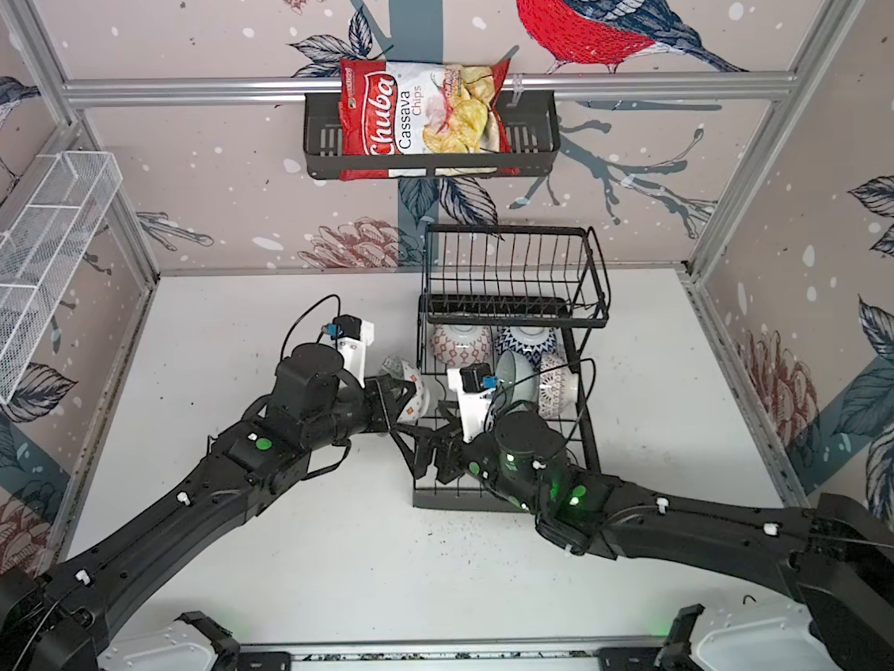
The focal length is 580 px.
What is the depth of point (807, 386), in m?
0.949
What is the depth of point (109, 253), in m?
1.147
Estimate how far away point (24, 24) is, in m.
0.843
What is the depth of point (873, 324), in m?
0.812
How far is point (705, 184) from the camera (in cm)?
111.1
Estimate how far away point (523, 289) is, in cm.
114.8
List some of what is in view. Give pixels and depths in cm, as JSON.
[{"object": "red cassava chips bag", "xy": [386, 108], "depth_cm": 88.3}]
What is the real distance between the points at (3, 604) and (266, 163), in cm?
83.0
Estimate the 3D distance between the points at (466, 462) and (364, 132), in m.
0.514
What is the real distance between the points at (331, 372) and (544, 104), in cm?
62.1
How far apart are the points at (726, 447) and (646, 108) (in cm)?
59.7
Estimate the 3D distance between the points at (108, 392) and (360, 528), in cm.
57.0
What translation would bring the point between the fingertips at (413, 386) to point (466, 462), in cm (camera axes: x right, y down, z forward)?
6.1, 8.2, -7.9
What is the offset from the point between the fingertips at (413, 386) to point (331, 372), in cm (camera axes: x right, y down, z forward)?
-9.1, -3.6, -18.1
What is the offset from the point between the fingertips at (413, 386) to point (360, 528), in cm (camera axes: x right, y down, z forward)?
-7.8, 23.1, 11.0
